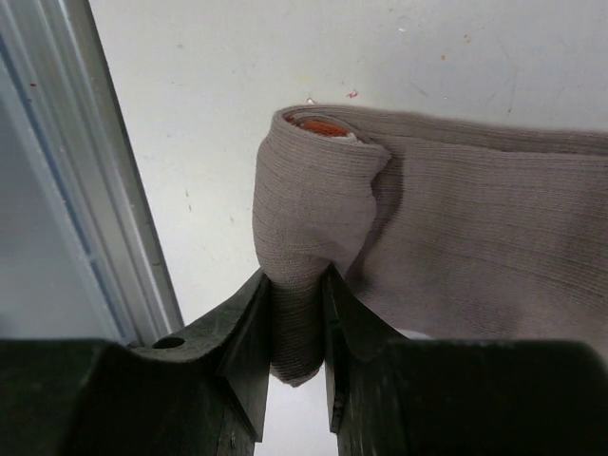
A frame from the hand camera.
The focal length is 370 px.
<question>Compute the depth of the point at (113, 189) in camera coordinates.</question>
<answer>Approximately 21.5 centimetres.</answer>
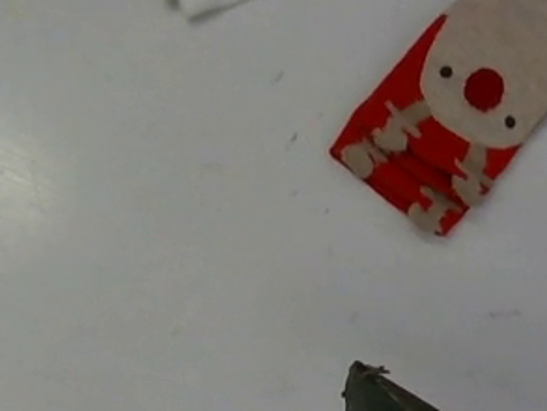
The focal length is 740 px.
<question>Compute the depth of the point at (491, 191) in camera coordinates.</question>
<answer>Approximately 43.0 centimetres.</answer>
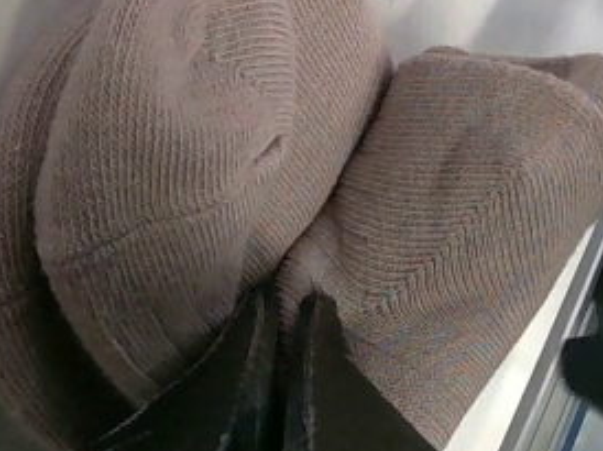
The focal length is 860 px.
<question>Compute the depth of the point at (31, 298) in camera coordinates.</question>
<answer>Approximately 10.4 centimetres.</answer>
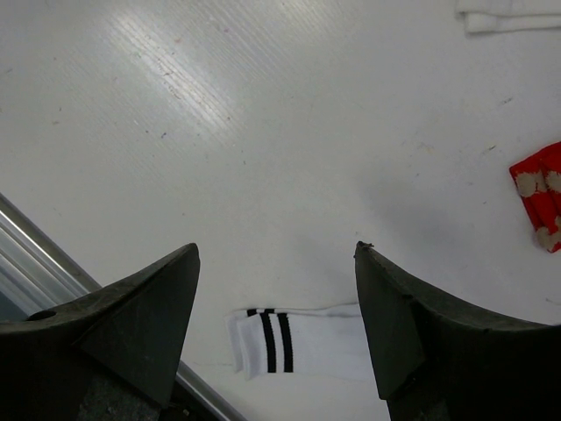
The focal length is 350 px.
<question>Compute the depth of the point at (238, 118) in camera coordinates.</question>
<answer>Approximately 29.1 centimetres.</answer>
